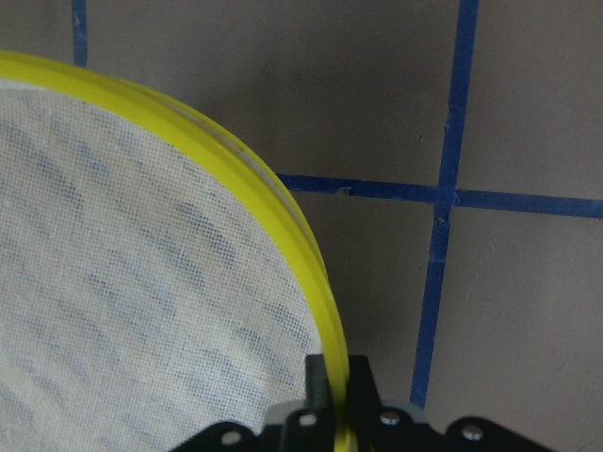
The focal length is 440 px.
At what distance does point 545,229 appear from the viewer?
248mm

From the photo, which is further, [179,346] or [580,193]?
[580,193]

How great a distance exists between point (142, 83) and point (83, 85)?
178mm

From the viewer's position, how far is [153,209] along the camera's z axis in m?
0.154

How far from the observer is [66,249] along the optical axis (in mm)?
159

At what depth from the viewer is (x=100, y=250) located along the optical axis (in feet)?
0.520

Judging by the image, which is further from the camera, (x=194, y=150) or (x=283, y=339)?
(x=283, y=339)

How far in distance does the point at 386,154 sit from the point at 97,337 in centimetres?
17.7

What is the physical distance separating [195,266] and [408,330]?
166 mm

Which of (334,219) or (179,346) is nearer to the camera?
(179,346)

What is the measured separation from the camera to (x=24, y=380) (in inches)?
6.82

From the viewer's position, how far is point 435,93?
0.805ft

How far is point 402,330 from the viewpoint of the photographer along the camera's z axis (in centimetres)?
27.7

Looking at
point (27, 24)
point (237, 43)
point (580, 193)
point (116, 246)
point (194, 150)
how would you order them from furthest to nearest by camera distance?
point (27, 24) > point (237, 43) > point (580, 193) > point (116, 246) > point (194, 150)

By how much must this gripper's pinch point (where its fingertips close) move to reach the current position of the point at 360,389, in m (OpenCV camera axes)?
(0.005, -0.008, -0.028)

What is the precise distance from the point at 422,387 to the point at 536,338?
7.5 cm

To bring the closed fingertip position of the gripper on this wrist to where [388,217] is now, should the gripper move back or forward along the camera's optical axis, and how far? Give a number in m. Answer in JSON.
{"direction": "forward", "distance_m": 0.104}

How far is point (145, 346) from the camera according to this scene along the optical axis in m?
0.168

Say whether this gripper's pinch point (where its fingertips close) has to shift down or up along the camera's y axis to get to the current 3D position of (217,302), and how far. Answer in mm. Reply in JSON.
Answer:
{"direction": "up", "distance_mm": 29}

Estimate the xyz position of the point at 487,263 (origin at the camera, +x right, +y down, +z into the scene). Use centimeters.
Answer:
(10.9, 2.2, 25.8)

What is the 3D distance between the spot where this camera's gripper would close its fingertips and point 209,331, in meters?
0.050

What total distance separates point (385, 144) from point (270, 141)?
0.228 feet

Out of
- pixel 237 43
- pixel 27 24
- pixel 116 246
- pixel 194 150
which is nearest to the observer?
pixel 194 150

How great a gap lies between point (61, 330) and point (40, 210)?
0.047 meters

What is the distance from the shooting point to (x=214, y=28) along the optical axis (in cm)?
26.3

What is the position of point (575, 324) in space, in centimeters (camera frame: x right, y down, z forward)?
(15.9, 5.8, 25.6)

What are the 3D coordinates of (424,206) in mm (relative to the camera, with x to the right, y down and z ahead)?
(71, -11, 259)
